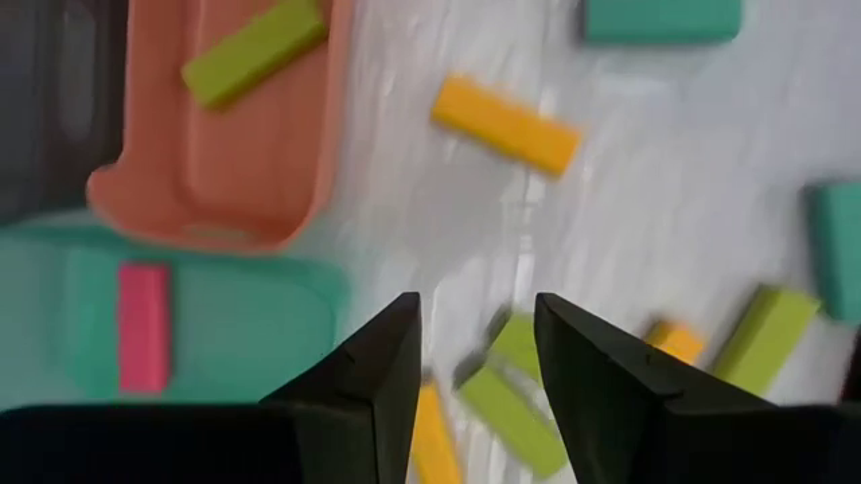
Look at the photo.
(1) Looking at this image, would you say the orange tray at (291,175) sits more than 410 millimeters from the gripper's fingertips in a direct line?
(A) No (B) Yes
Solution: (A)
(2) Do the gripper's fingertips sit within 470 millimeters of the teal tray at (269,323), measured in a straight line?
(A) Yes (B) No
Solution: (A)
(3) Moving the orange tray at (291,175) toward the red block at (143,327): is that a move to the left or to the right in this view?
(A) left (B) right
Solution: (A)
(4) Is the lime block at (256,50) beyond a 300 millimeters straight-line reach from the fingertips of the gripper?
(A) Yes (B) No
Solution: (B)
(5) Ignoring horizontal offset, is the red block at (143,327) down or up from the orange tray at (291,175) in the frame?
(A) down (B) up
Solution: (A)
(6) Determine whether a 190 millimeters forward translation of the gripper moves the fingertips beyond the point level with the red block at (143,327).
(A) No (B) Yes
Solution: (B)
